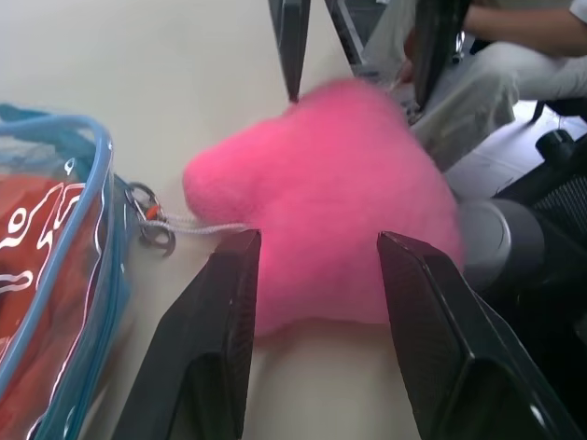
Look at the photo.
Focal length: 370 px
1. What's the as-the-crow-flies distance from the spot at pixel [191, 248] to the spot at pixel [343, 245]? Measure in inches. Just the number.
3
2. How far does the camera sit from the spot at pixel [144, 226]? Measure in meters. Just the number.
0.16
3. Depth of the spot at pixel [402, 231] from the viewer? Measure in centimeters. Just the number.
12
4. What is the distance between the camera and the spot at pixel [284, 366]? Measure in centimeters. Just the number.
13
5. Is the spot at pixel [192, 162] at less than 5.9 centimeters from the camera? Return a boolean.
false
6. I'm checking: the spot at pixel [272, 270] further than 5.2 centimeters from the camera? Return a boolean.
true
